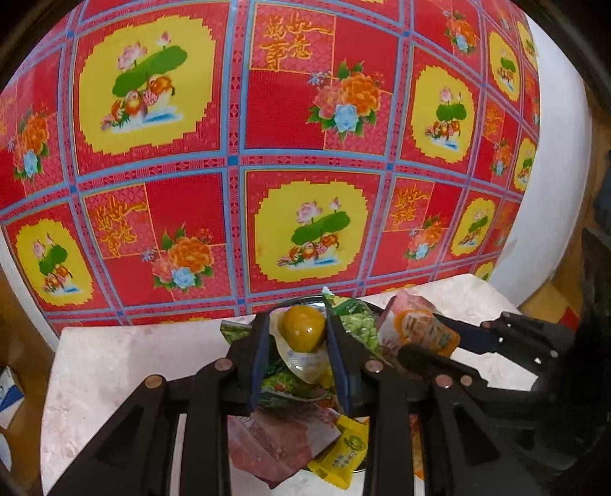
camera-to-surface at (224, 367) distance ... 75 millimetres
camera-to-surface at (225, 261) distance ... 214 millimetres
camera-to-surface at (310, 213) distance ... 213 millimetres
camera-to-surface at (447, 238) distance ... 297 millimetres
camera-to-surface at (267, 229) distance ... 209 millimetres
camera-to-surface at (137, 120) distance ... 120 millimetres
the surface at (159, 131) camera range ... 132 millimetres
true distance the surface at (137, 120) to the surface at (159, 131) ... 21 millimetres
